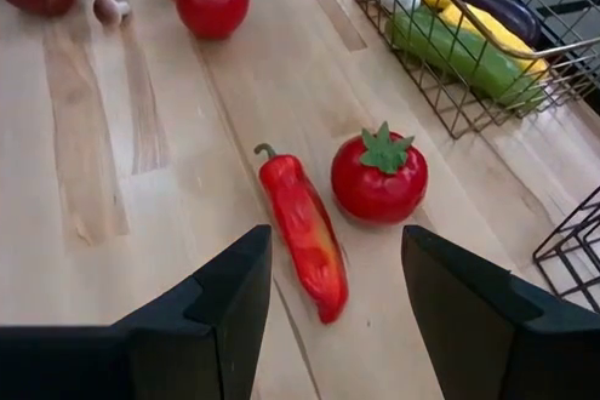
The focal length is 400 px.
In standard image pixel coordinates, would the check x(the long red pepper at (302,217)) < x(the green cucumber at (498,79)) pass?
A) no
B) yes
Answer: B
Of the two upright gridlines in a rule-of-thirds overlay, which one, left or right, is more distant from the green cucumber?
A) right
B) left
Answer: B
